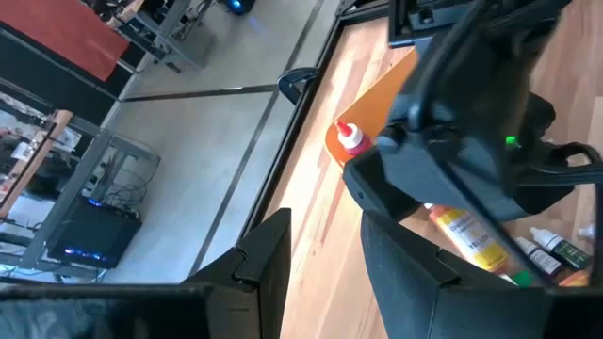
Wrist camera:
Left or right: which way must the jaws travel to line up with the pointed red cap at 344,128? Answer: right
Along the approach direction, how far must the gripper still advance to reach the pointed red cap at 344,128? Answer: roughly 27.1 cm
